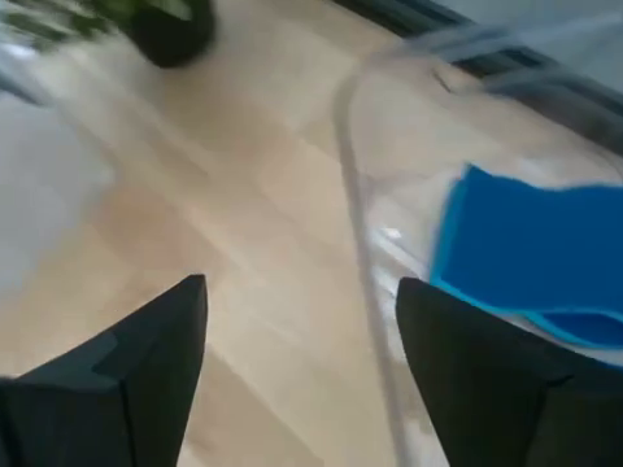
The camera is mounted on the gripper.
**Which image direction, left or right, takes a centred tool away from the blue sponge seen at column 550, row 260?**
left

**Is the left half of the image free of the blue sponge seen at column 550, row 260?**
yes

